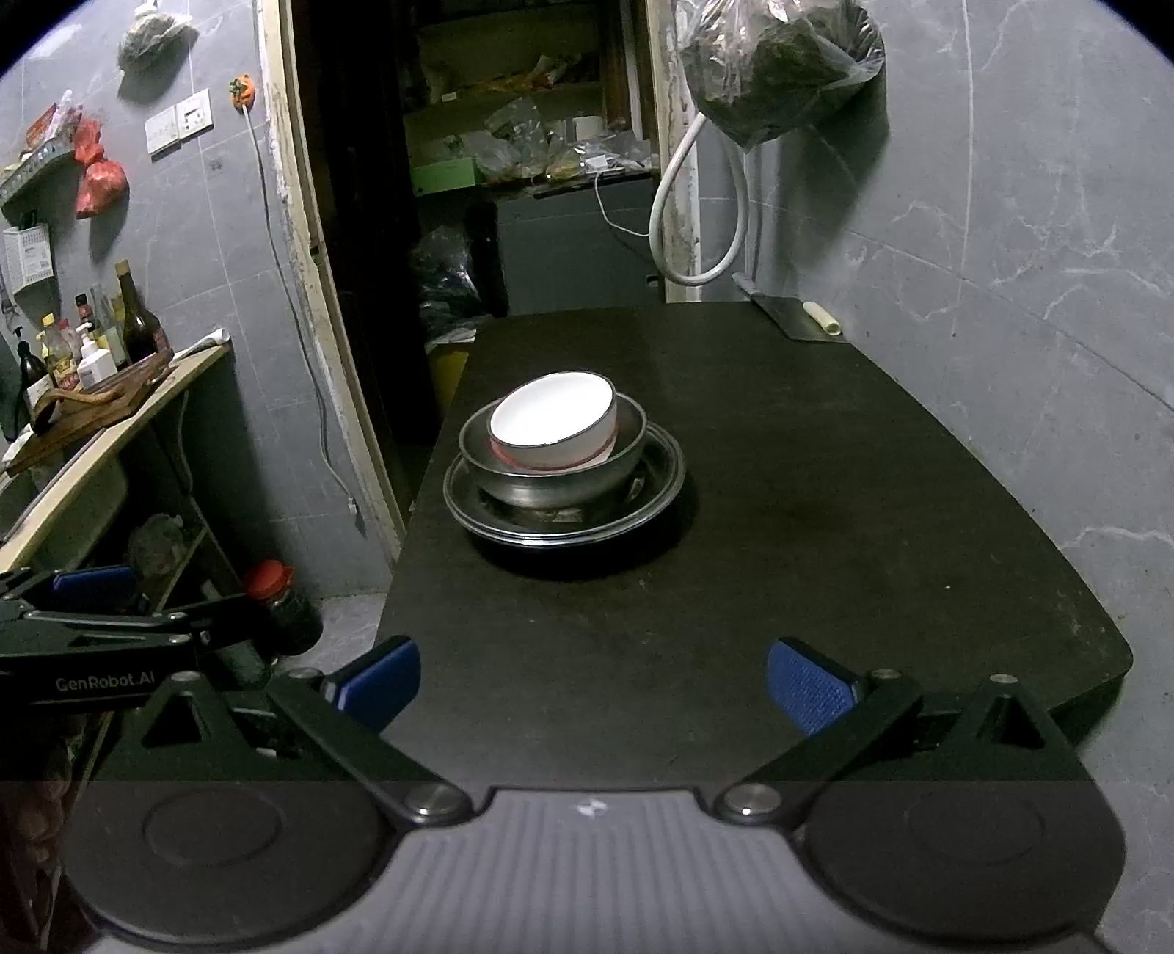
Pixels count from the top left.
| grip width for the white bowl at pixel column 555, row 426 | 85 millimeters. |
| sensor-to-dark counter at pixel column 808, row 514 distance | 358 millimeters. |
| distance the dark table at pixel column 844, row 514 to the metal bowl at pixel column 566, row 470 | 197 millimeters. |
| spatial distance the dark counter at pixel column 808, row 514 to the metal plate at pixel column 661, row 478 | 108 millimeters. |
